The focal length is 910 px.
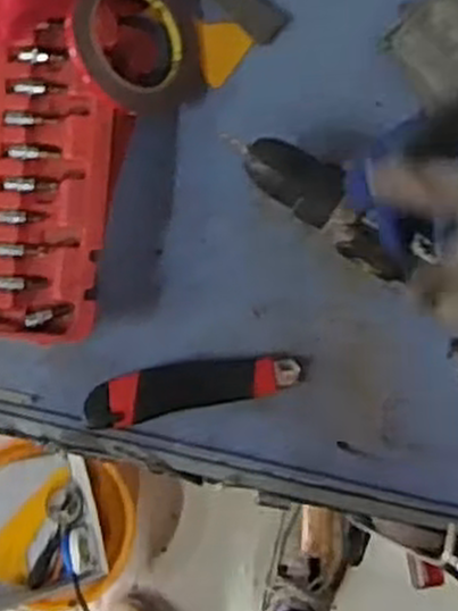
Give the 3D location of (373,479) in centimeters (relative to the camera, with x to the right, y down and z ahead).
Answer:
(10.6, 13.0, 69.4)

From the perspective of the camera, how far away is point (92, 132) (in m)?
0.66

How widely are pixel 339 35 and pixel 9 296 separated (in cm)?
32.4

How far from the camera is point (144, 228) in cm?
71.2

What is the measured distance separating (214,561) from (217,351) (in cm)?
92.8

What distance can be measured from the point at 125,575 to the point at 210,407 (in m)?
0.95

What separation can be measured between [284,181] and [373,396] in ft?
0.57

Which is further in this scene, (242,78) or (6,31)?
(242,78)

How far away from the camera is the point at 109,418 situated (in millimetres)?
675

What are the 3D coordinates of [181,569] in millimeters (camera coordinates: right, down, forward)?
(-82, 445, 1534)

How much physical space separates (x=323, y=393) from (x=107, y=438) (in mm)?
166

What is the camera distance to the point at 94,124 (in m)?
0.66

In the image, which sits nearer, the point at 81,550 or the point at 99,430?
the point at 99,430

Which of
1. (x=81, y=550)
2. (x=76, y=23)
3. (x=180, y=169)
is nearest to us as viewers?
(x=76, y=23)

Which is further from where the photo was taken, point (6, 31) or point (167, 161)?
point (167, 161)

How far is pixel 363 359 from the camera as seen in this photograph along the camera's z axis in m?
0.69

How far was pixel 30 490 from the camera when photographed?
1456mm

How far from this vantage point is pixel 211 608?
1.53m

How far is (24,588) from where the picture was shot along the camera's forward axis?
56.51 inches

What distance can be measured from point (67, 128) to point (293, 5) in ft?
0.68

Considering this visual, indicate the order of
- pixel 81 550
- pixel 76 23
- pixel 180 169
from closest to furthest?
pixel 76 23 < pixel 180 169 < pixel 81 550

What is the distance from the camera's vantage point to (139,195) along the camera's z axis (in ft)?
2.33

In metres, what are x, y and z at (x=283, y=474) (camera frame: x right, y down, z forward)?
(0.040, 0.128, 0.699)
